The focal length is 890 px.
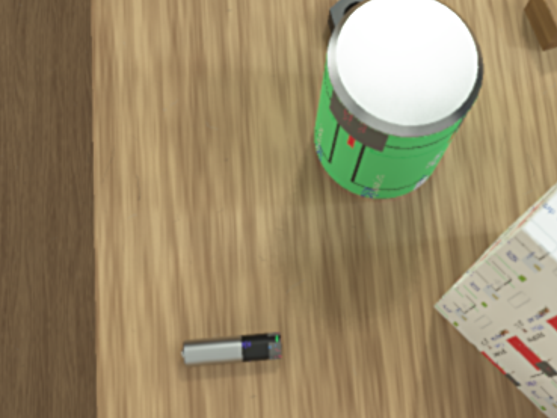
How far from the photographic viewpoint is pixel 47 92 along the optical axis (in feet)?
4.659

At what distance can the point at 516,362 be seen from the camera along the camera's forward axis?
44.3 centimetres

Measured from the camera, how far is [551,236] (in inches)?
12.51

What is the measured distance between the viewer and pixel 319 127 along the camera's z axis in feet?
1.560

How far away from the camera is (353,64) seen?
1.331ft

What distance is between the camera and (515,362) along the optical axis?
0.445 metres

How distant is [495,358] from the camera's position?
1.531 feet

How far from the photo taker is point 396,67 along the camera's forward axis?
40.6 cm
